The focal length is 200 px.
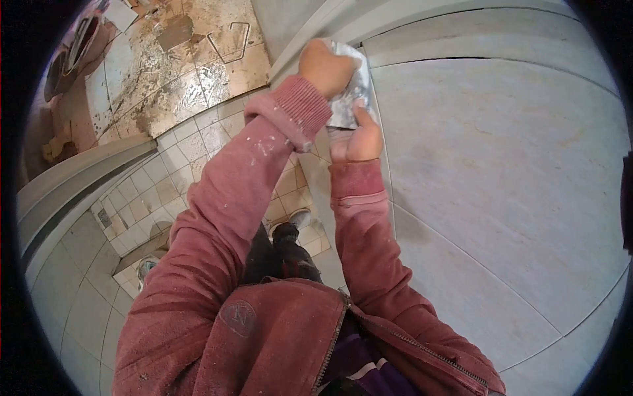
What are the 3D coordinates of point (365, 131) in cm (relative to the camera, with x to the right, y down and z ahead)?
(4.9, -8.9, 23.9)

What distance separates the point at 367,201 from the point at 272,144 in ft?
0.439

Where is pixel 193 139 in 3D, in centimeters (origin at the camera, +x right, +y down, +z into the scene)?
(-64.6, -30.5, 79.3)

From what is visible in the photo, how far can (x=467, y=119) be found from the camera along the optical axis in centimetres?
15.7

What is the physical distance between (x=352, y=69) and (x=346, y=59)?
14 mm

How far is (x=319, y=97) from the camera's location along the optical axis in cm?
18.9

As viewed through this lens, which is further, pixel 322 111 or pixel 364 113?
pixel 364 113

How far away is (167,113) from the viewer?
0.635 metres

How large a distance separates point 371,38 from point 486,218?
0.278m

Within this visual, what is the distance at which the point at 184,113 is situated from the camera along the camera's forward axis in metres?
0.677

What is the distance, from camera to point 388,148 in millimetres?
318

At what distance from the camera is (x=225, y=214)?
192 mm

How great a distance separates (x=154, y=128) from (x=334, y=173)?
931mm

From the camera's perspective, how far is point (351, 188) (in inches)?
9.89

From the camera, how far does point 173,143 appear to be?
29.61 inches

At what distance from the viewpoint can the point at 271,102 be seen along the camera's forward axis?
182 millimetres

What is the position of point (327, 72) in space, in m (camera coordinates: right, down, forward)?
(0.001, -0.141, 0.188)

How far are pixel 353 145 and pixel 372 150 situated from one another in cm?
2.5

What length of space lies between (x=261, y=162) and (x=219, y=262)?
111 mm
